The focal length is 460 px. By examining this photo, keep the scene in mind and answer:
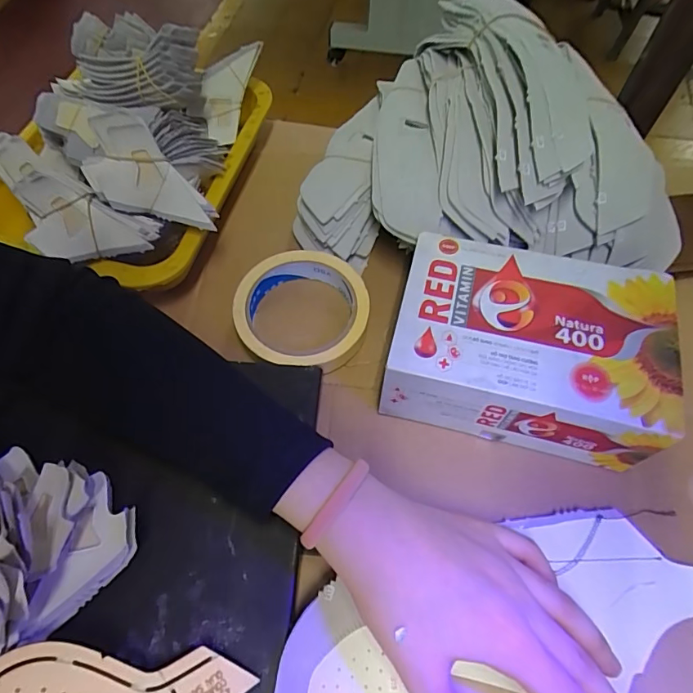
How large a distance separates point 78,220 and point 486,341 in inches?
10.92

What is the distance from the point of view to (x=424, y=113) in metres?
0.35

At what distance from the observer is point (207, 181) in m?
0.37

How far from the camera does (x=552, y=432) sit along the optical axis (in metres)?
0.28

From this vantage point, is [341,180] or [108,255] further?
[341,180]

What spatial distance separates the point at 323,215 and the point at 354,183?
3.9 centimetres

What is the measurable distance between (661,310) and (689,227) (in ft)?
0.46

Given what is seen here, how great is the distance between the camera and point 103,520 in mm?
255

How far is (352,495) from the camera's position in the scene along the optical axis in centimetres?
22.9

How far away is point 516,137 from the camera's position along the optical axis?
0.30 meters

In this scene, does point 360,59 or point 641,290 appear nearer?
point 641,290

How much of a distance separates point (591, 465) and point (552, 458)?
0.02 m

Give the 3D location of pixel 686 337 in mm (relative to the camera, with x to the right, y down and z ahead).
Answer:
(244, -6, 350)

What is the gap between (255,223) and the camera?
1.357ft

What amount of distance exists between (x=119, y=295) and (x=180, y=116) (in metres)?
0.17

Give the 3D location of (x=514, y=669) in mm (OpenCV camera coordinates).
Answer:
(75, 146, 214)

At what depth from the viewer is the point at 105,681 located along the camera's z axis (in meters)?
0.22

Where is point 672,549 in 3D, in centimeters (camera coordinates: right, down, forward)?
(18.9, 11.8, 28.1)

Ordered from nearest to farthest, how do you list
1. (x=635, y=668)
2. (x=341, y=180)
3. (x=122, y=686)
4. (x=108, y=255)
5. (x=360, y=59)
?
(x=122, y=686)
(x=635, y=668)
(x=108, y=255)
(x=341, y=180)
(x=360, y=59)

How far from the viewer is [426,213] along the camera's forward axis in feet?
1.07

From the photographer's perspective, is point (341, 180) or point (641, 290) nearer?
point (641, 290)

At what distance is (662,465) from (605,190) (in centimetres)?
18.5

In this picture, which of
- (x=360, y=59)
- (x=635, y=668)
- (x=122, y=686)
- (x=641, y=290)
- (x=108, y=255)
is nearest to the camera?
(x=122, y=686)
